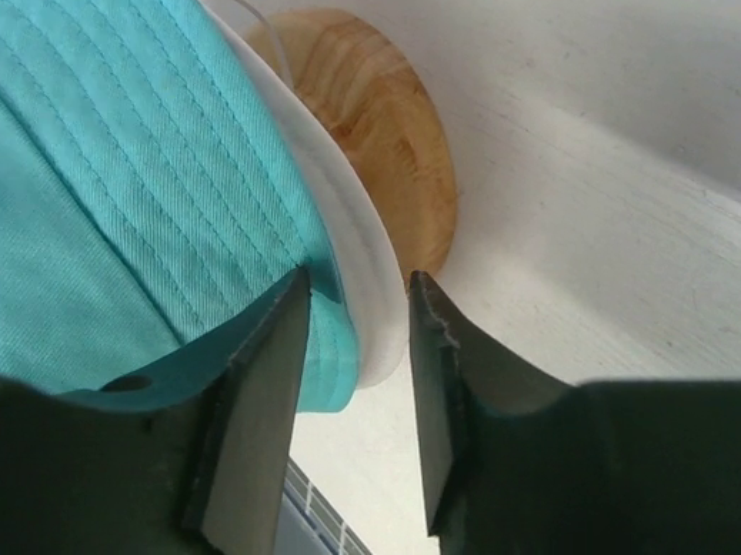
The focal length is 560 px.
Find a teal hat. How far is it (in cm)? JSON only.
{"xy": [119, 199], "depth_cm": 14.5}
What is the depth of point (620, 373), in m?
0.210
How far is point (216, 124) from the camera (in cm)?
13.5
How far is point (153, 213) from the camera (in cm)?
14.5
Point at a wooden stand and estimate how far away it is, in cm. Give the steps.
Pixel: (357, 83)
Edges: (313, 9), (449, 245)
Apparent size = √((449 − 313)² + (245 − 9)²) = 272 px
True size ≈ 11.9 cm
Distance = focal length × true size ÷ apparent size = 560 × 11.9 ÷ 272 = 24.5 cm
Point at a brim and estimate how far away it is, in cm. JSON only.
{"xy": [110, 66], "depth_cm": 13.7}
